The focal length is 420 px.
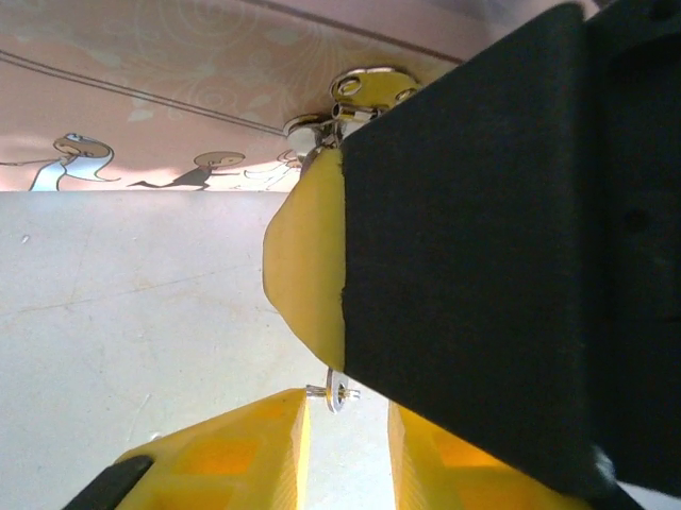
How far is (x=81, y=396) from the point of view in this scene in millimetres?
109

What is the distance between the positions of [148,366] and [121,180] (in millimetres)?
53

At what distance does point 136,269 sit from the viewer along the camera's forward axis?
12.4 centimetres

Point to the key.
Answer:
(337, 394)

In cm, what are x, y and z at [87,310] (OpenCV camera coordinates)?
(-7.0, 1.6, 11.4)

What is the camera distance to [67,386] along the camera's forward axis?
108 millimetres

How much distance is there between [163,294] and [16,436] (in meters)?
0.048

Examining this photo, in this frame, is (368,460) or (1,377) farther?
(368,460)

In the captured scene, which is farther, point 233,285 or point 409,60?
point 233,285

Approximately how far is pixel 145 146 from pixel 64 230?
0.159ft

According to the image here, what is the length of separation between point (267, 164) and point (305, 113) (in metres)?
0.028

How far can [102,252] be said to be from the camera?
4.71 inches

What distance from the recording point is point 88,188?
0.338 feet

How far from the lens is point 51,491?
0.333 feet

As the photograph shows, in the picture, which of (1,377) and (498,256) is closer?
(498,256)

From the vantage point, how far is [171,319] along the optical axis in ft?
0.412

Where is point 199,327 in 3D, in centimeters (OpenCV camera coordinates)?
(-4.4, 2.3, 13.0)

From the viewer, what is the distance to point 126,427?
113 mm
